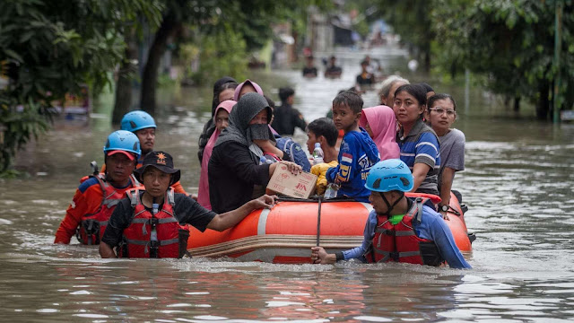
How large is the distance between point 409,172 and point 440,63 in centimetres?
5620

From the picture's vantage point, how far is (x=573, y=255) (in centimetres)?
1485

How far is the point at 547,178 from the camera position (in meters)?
24.5

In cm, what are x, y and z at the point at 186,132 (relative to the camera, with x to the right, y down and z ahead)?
(-230, -67, 3726)

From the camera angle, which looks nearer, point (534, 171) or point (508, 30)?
point (534, 171)

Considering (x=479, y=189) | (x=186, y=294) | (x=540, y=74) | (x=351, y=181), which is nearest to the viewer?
(x=186, y=294)

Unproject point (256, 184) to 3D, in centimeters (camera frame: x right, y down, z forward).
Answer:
(-26, 20, 1399)

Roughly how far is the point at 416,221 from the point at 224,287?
1.50 metres

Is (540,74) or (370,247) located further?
(540,74)

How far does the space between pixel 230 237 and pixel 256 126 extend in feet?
3.25

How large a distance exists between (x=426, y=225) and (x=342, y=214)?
1.54 m

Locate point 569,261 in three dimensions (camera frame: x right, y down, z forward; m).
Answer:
(2.47, 0.88, 14.23)

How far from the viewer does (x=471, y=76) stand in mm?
59799

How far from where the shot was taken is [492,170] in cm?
2634

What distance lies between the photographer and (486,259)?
47.7 feet

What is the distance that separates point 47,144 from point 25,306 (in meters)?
21.8

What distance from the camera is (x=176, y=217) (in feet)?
42.7

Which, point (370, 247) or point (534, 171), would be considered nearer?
point (370, 247)

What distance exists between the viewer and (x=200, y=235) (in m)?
14.5

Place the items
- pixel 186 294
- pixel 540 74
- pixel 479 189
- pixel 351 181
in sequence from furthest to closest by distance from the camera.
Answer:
pixel 540 74 → pixel 479 189 → pixel 351 181 → pixel 186 294

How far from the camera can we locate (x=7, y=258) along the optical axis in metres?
14.4

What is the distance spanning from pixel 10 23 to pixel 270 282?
11.5 meters

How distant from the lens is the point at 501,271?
43.3 ft
